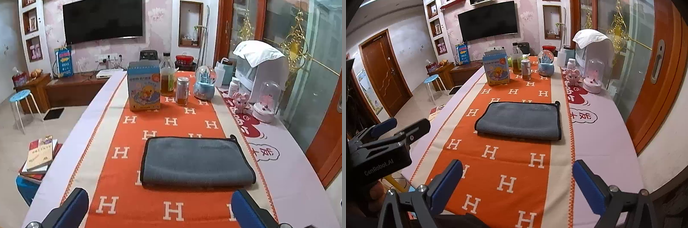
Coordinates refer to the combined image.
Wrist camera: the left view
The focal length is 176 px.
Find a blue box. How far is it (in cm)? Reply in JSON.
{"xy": [144, 89], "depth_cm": 64.6}
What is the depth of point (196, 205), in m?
0.38
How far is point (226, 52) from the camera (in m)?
1.50
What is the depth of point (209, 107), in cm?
73.5
